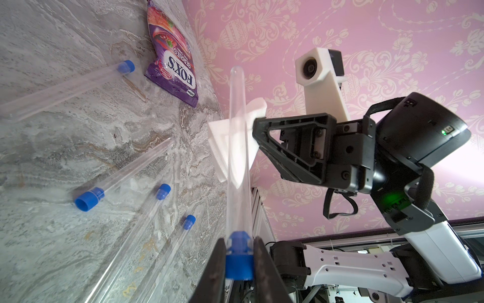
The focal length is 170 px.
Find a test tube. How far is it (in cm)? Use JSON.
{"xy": [88, 200], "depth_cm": 16.1}
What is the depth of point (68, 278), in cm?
14.6
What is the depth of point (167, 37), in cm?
31.6
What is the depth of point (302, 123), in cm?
16.2
